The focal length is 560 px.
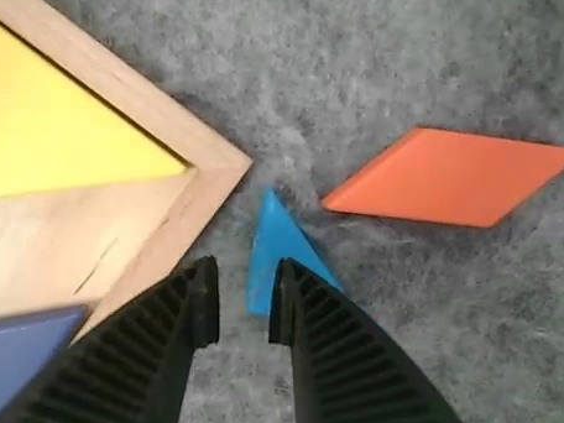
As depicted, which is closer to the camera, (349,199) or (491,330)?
(349,199)

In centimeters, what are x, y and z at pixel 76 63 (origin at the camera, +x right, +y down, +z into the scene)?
(-5.1, -3.7, 13.5)

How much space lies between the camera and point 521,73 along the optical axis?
0.537ft

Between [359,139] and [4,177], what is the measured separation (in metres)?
0.094

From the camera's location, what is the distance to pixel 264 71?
0.152 metres

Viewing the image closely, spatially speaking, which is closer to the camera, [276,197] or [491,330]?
[276,197]

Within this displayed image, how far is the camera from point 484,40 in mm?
161

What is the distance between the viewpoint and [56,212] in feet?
0.481

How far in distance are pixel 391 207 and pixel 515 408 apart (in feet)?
0.257

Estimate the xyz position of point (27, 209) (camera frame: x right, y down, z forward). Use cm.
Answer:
(-6.7, 0.0, 14.5)

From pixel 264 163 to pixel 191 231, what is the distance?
0.028 meters

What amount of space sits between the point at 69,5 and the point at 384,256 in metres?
0.110

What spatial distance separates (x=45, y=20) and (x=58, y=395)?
91mm

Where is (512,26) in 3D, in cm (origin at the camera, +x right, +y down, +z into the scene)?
(6.6, -5.3, 16.1)

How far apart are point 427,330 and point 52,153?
11.7 cm

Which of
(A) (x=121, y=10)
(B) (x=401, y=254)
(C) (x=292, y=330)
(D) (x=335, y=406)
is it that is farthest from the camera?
(B) (x=401, y=254)

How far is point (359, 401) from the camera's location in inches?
3.55

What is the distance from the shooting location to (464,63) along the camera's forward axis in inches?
6.32

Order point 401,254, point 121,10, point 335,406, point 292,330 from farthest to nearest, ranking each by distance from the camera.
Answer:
point 401,254 → point 121,10 → point 292,330 → point 335,406

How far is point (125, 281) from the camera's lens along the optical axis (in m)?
0.147

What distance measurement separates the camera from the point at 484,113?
16.4 cm

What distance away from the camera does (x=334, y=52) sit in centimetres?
15.4

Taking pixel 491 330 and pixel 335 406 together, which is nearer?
pixel 335 406
